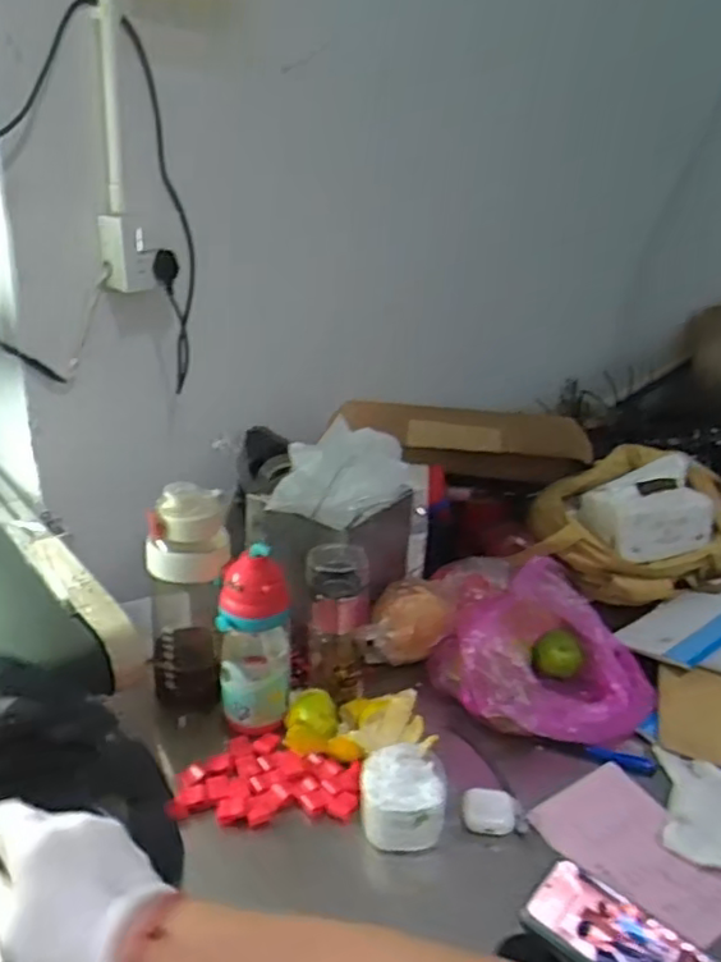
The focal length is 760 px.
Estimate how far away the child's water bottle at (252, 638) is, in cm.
81.5
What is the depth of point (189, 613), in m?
0.798
